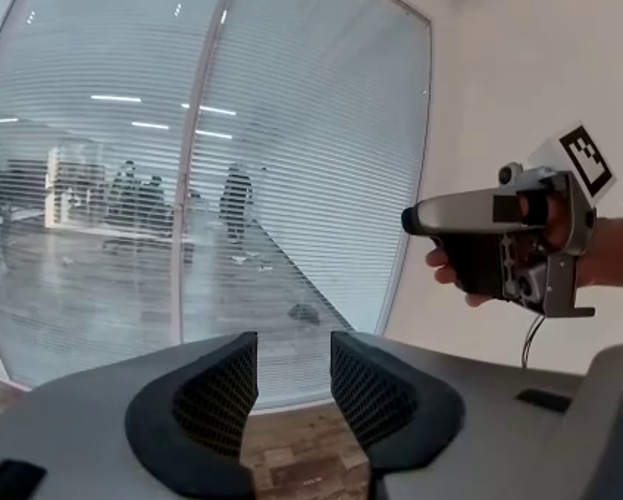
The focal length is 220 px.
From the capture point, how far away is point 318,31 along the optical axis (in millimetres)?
713

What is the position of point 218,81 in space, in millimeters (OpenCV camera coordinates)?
(-345, -626, 650)

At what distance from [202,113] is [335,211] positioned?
0.680m

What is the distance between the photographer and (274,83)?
72.8 cm

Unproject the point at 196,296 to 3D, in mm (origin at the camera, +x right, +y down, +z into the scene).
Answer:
(-469, 198, 842)

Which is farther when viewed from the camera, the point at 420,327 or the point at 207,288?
the point at 420,327

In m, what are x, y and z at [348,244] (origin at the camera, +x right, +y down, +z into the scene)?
(0.180, -0.023, 1.058)

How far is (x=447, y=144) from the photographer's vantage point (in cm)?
105.0

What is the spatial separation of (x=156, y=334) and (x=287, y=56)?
130.1cm

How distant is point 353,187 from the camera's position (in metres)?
0.985

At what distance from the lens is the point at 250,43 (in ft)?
2.100

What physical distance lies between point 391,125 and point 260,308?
1.074 meters

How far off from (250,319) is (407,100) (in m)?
1.342

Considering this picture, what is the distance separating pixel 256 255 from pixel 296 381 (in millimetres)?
798

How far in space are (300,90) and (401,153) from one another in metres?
0.596

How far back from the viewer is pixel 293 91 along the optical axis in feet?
2.511

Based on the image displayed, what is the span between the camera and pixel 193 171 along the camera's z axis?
0.715 meters

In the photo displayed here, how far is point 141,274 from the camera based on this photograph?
729mm

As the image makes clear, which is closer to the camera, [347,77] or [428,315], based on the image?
[347,77]

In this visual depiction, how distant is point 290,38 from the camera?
687 mm
